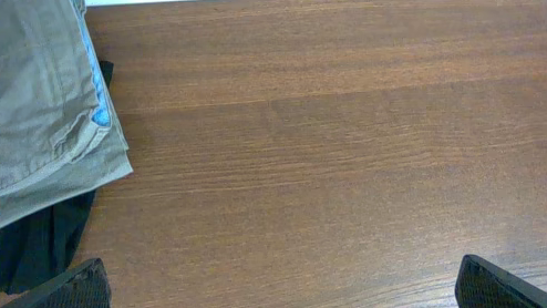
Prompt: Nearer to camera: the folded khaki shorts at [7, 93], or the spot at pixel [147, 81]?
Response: the folded khaki shorts at [7, 93]

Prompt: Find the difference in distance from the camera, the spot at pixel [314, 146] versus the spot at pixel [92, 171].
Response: 2.7 inches

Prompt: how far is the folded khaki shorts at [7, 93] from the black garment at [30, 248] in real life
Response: 6.0 inches

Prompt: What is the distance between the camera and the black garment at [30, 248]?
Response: 14.0 inches

